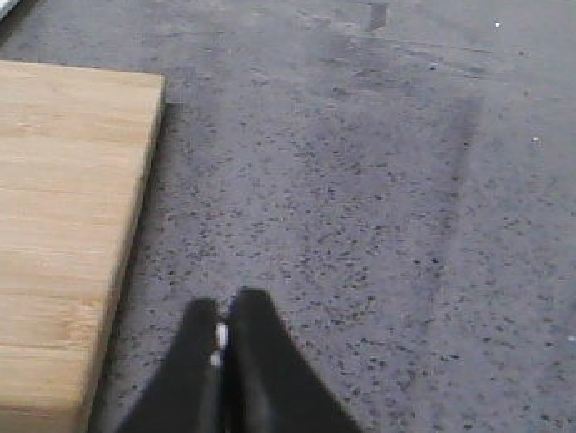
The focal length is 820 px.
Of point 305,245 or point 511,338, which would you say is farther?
point 305,245

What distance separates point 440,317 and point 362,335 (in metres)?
0.032

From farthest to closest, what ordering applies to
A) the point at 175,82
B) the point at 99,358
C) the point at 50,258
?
1. the point at 175,82
2. the point at 50,258
3. the point at 99,358

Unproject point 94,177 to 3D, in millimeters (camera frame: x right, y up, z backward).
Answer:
(-75, 15, -313)

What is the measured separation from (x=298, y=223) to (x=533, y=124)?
0.192 m

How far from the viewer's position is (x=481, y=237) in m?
0.343

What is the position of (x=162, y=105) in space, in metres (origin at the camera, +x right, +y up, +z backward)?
(-0.062, 0.055, -0.401)

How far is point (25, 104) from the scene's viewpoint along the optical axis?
1.197 feet

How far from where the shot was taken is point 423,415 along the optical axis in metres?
0.248

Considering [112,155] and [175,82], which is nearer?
[112,155]

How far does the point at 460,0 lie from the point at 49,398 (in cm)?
57.6

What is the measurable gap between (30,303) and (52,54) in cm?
27.5

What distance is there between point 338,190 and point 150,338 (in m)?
0.133

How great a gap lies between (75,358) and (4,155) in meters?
0.127

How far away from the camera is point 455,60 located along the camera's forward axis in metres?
0.550

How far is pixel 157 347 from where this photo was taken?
257 millimetres

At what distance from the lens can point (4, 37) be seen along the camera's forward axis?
1.613 ft

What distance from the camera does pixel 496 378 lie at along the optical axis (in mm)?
267

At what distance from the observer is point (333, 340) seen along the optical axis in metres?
0.272

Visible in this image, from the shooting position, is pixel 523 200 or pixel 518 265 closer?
pixel 518 265

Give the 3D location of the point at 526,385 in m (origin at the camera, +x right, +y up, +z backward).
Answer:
(0.072, -0.051, -0.266)

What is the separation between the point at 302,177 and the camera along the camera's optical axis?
0.372 m

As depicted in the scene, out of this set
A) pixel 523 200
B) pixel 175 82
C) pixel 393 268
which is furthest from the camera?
pixel 175 82
